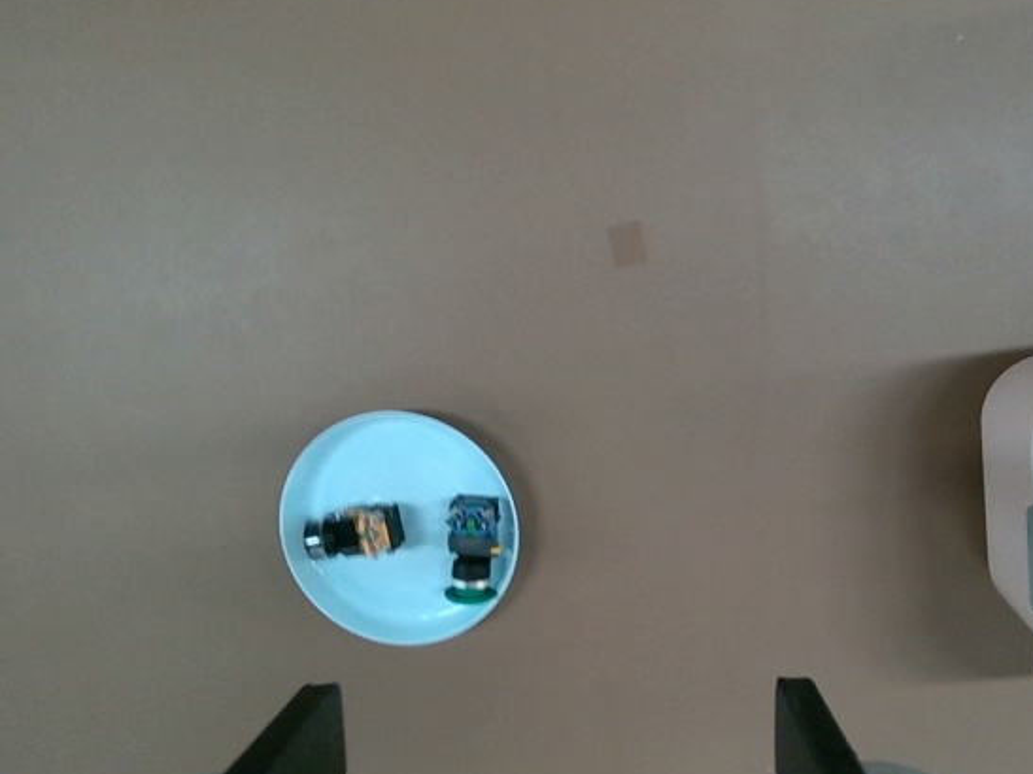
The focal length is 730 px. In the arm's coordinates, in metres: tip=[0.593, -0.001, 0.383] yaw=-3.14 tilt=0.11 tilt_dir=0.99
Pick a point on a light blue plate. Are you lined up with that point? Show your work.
Light blue plate: at (401, 457)
Going straight down, the gripper lands at: (628, 407)
Gap right in the image ~ -0.175 m
Gap up in the image ~ -0.038 m
Image right, in the arm's axes = (cos(yaw), sin(yaw)) = (cos(-3.14), sin(-3.14)) = (-1.000, -0.002)
Image up, in the arm's axes = (-sin(yaw), cos(yaw)) = (0.002, -1.000)
Move = gap right * image right + gap up * image up = -0.175 * (-1.000, -0.002) + (-0.038) * (0.002, -1.000) = (0.175, 0.038) m
Goal = tip + move = (0.593, -0.001) + (0.175, 0.038) = (0.768, 0.037) m
Distance to move = sqrt(0.175**2 + 0.038**2) = 0.179 m
Lined up (within 0.02 m)? 0.179 >= 0.02, so no
